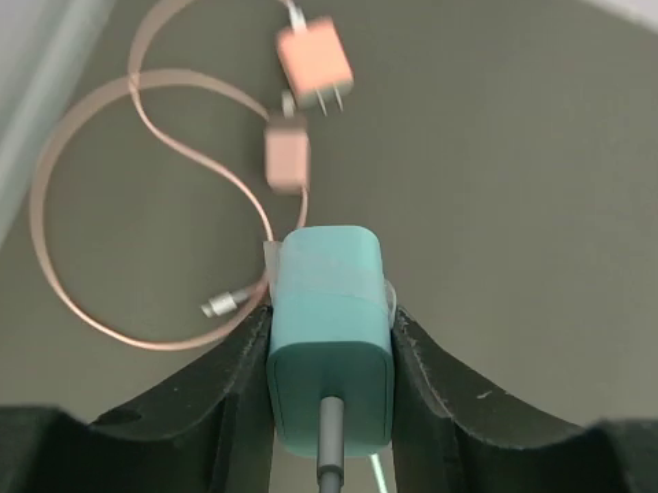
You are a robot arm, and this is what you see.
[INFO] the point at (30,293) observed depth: 14 inches
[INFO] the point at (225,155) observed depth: 15 inches
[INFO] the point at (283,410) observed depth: 5 inches
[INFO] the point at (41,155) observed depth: 14 inches
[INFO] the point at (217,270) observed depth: 14 inches
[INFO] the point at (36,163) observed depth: 14 inches
